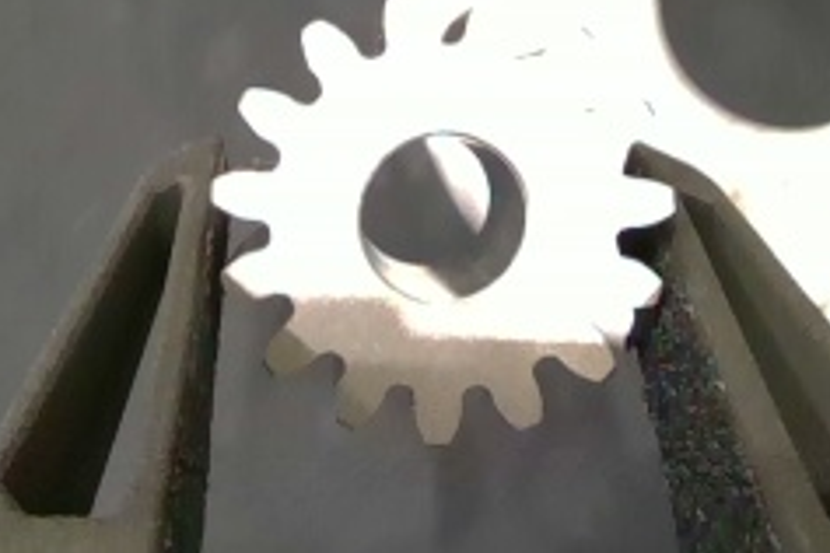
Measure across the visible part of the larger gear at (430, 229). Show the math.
Actual size ~ 3.6 cm
Edge pixels: (269, 171), (641, 306)
Size in the image = sqrt((641 - 269)**2 + (306 - 171)**2) = 396 px
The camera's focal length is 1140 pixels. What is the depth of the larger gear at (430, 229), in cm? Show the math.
Depth = focal length * actual size / size in the image = 1140 * 3.6 / 396 = 10.4 cm
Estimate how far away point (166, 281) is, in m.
0.102
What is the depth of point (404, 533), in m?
0.225
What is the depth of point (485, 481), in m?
0.226
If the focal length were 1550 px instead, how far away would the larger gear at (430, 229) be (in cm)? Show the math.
Depth = focal length * actual size / size in the image = 1550 * 3.6 / 396 = 14.1 cm
